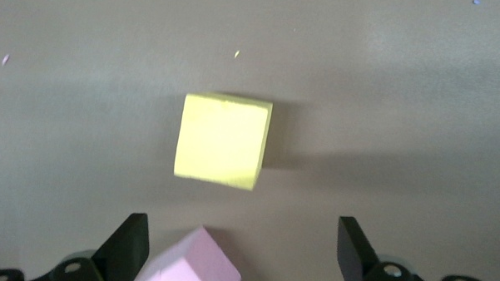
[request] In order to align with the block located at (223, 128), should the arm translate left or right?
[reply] Left for the block located at (223, 128).
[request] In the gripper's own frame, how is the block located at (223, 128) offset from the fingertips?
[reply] Move the gripper 1.8 centimetres left, 4.5 centimetres up and 6.7 centimetres forward.
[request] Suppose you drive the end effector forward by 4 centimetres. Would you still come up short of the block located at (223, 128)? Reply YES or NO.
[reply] YES
